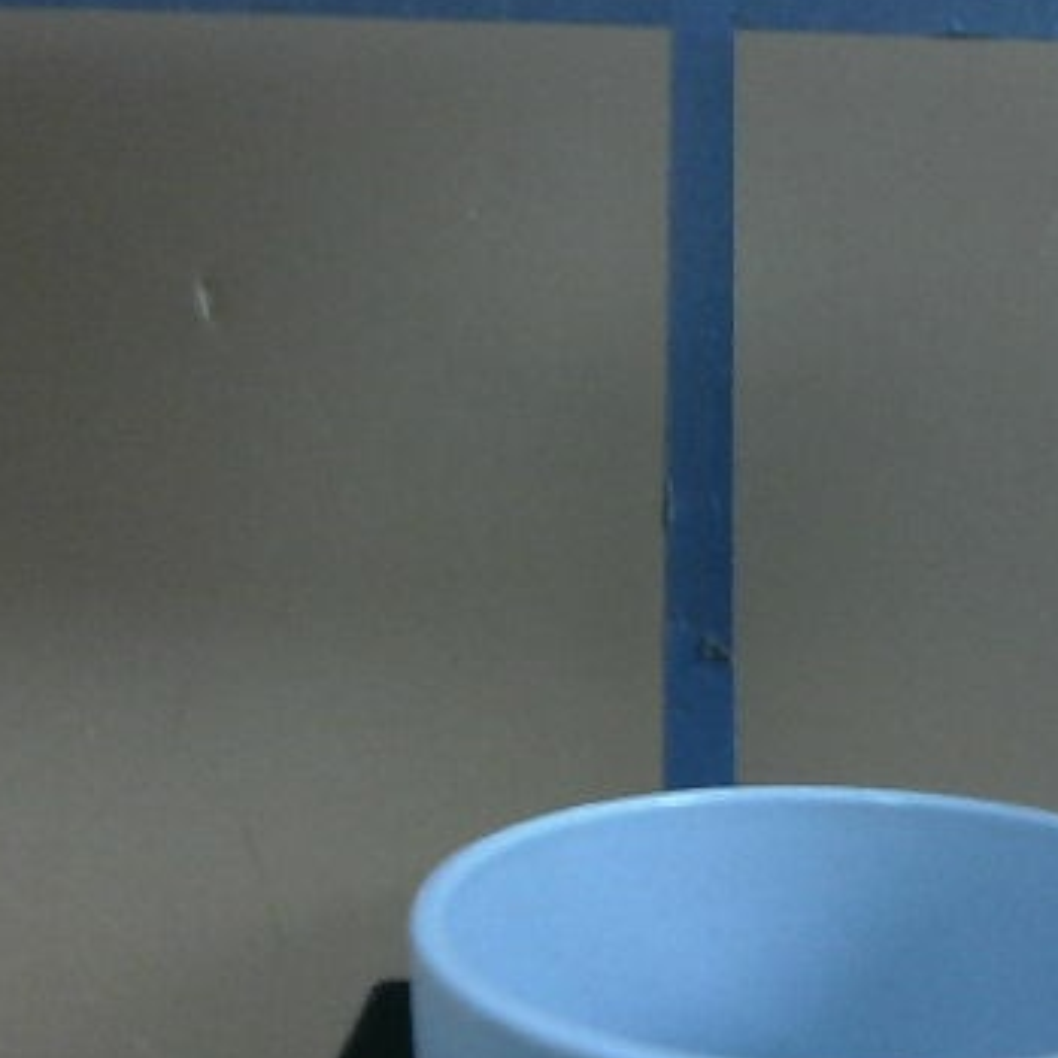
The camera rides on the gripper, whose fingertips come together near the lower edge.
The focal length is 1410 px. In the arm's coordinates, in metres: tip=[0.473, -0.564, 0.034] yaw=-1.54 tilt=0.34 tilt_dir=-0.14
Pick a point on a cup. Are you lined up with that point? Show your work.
Cup: at (716, 1014)
Spot straight below the gripper: (811, 1027)
Error right in the picture: about -0.011 m
Error up in the picture: about 0.002 m
Picture right, in the arm's axes = (cos(yaw), sin(yaw)) = (cos(-1.54), sin(-1.54)) = (0.031, -1.000)
Picture up, in the arm's axes = (-sin(yaw), cos(yaw)) = (1.000, 0.031)
Move = error right * picture right + error up * picture up = -0.011 * (0.031, -1.000) + 0.002 * (1.000, 0.031) = (0.002, 0.011) m
New position = tip + move = (0.473, -0.564) + (0.002, 0.011) = (0.475, -0.553) m
Distance to move = sqrt(0.002^2 + 0.011^2) = 0.011 m
Lined up (within 0.02 m)? 0.011 < 0.02, so yes
